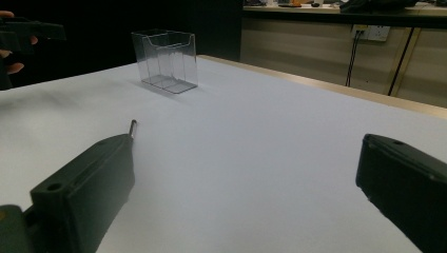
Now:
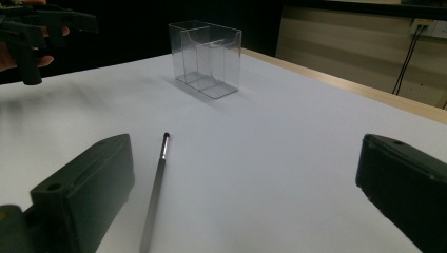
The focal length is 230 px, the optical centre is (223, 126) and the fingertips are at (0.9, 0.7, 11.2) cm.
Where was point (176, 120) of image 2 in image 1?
[143, 113]
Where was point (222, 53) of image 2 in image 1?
[181, 55]
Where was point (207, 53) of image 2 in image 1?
[167, 55]
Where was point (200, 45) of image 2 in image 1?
[160, 48]
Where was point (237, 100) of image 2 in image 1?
[198, 94]
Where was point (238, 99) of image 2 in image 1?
[199, 93]
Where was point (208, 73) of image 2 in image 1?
[169, 74]
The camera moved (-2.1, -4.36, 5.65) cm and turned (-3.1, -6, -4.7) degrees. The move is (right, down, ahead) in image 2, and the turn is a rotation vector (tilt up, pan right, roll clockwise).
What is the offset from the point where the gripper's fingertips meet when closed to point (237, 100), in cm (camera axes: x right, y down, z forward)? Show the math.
Match in image 1: (198, 94)
Lens distortion: small
Without the rotation = (198, 94) rotated by (3.1, 6, 4.7) degrees = (225, 80)
Disparity in y = 80 - 100 = -20 px
Pixels from centre = 80 - 126 = -46 px
Depth = (focal length · move down - pixels from centre · move ahead) / disparity = (230 · (-4.36) - (-46) · 5.65) / (-20) = (-1002.8 - (-259.9)) / (-20) = -742.9 / (-20) = 37.1 cm
Right of the camera = (x - centre x) · depth / focal length = (237 - 223) · 37.1 / 230 = 2.3 cm
Down from the camera = (y - centre y) · depth / focal length = (100 - 126) · 37.1 / 230 = -4.2 cm
Offset = (right, down, depth) - fingertips = (2.3, -4.2, 37.1) - (0.9, 0.7, 11.2) = (1.4, -4.9, 25.9) cm
Between the fingers? no
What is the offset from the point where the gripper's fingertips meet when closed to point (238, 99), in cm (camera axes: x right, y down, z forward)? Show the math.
Match in image 1: (199, 93)
Lens distortion: small
Without the rotation = (199, 93) rotated by (3.1, 6, 4.7) degrees = (226, 79)
Disparity in y = 79 - 99 = -20 px
Pixels from centre = 79 - 126 = -47 px
Depth = (focal length · move down - pixels from centre · move ahead) / disparity = (230 · (-4.36) - (-47) · 5.65) / (-20) = (-1002.8 - (-265.55)) / (-20) = -737.25 / (-20) = 36.9 cm
Right of the camera ≈ 2.5 cm
Down from the camera ≈ -4.2 cm
Offset = (right, down, depth) - fingertips = (2.5, -4.2, 36.9) - (0.9, 0.7, 11.2) = (1.6, -4.9, 25.7) cm
Between the fingers? no
